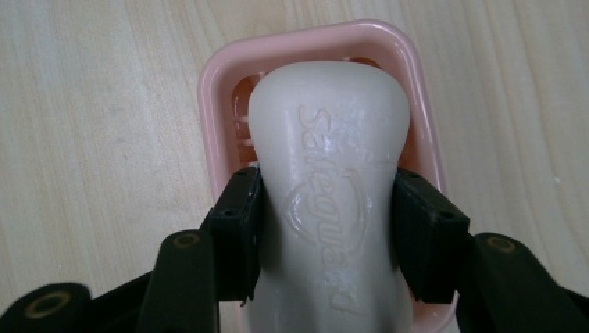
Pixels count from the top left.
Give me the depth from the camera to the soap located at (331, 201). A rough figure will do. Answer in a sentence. In camera coordinates, the soap located at (331, 201) has a depth of 7 cm.
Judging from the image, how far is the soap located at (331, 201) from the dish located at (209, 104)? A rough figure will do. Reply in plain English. Straight-line distance, the soap located at (331, 201) to the dish located at (209, 104): 6 cm.
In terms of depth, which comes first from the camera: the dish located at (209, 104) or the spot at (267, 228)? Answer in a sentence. Comparing the dish located at (209, 104) and the spot at (267, 228), the smaller distance from the camera belongs to the spot at (267, 228).
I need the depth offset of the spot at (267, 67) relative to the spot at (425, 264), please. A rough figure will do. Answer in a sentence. The extra depth of the spot at (267, 67) over the spot at (425, 264) is 5 cm.
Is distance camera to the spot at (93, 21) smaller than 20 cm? Yes
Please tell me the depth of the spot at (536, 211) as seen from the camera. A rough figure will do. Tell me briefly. The depth of the spot at (536, 211) is 14 cm.
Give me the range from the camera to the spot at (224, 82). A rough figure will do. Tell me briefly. The scene depth at the spot at (224, 82) is 11 cm.
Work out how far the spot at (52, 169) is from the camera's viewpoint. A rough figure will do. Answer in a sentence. Judging by eye, the spot at (52, 169) is 14 cm from the camera.
